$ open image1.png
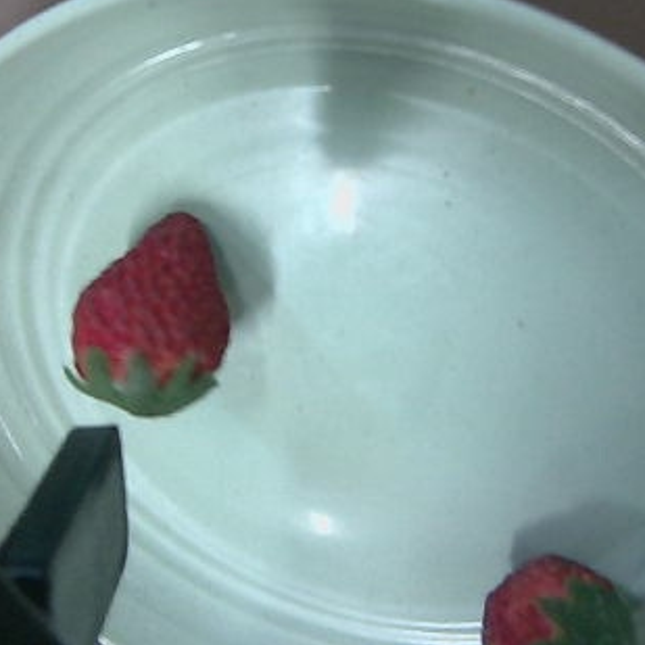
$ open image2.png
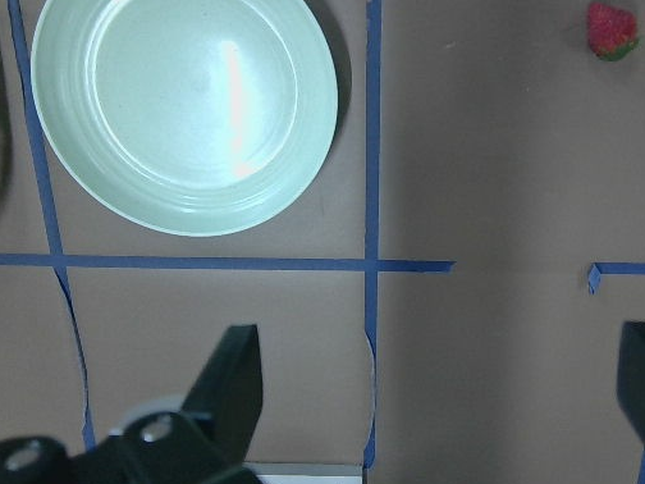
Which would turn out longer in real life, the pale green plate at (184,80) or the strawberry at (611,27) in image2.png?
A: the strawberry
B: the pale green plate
B
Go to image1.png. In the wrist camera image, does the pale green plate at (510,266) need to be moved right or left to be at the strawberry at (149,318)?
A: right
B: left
B
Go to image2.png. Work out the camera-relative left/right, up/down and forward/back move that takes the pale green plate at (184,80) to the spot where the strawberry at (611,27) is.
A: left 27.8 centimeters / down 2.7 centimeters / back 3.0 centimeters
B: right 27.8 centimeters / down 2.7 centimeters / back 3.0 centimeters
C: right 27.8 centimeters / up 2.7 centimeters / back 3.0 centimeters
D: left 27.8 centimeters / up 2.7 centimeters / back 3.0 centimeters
C
